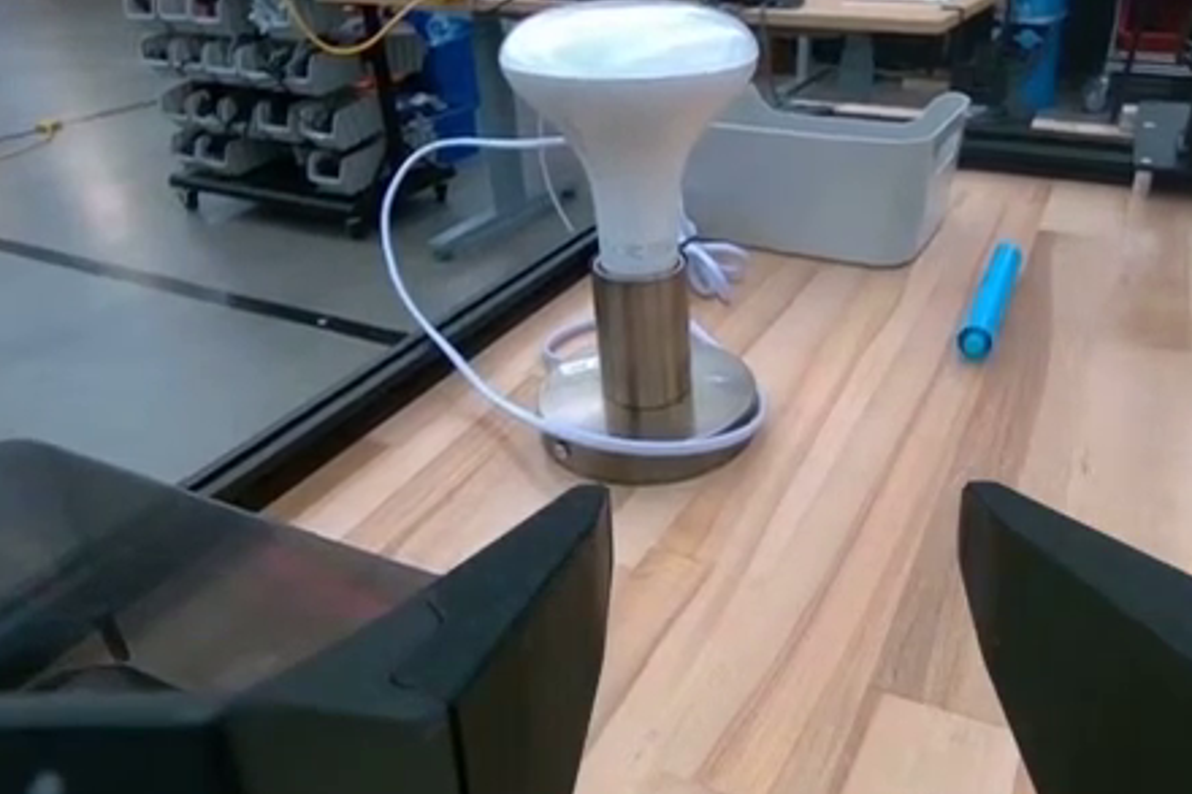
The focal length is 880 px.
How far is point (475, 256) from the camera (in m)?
2.864
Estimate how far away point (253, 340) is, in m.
2.392
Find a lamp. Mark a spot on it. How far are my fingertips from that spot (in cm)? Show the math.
Where the fingertips would meet: pixel (795, 531), depth ≈ 11.0 cm
Lamp: pixel (627, 69), depth ≈ 29.2 cm
Ahead = object depth − fingertip depth = 29.2 − 11.0 = 18.2 cm
Right of the fingertips ≈ -3.9 cm
Down from the fingertips ≈ -12.2 cm
Total distance = √(ahead² + right² + down²) = √(18.2² + (-3.9)² + (-12.2)²) = 22.3 cm
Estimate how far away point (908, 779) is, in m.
0.243
